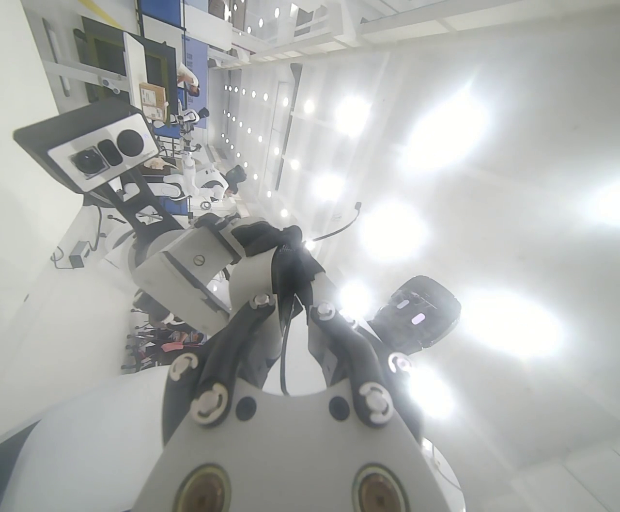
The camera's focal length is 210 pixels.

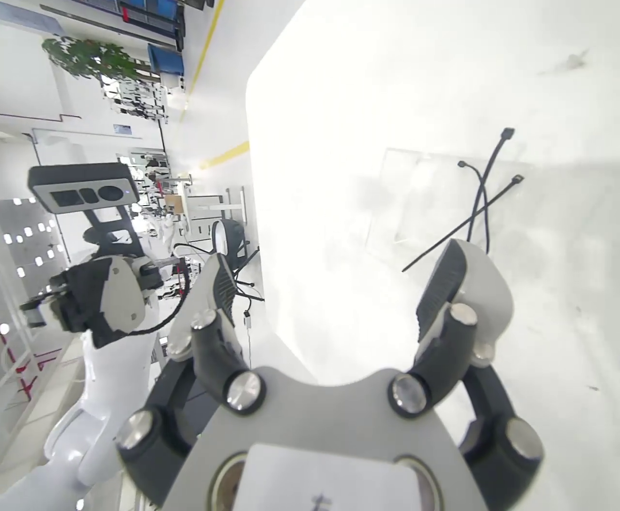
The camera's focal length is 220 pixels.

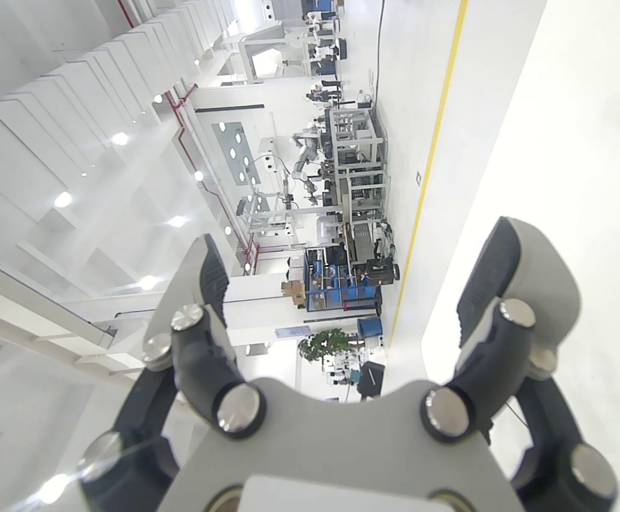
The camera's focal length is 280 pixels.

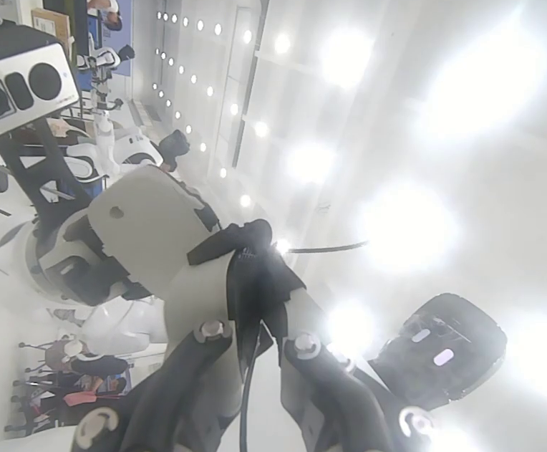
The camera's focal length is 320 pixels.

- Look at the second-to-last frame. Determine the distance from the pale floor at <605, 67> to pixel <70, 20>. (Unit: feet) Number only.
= 17.6
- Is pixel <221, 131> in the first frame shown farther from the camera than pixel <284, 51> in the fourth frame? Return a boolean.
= True
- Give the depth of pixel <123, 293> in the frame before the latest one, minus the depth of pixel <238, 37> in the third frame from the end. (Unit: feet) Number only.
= 10.9
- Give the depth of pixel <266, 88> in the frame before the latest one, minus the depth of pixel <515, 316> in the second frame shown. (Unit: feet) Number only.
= 17.3
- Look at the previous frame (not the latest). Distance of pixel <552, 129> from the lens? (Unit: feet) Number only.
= 0.8
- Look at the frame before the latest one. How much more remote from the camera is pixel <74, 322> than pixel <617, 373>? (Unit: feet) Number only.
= 14.9
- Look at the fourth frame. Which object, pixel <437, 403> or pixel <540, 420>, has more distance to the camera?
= pixel <540, 420>
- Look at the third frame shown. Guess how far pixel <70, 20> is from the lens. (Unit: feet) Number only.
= 11.3
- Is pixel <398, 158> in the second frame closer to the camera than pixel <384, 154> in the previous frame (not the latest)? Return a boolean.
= True
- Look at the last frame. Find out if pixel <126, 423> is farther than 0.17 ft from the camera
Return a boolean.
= True
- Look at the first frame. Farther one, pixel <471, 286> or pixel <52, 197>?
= pixel <471, 286>
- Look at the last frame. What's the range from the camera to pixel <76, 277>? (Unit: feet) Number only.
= 0.5
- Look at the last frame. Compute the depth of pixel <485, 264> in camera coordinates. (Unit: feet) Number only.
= 10.4
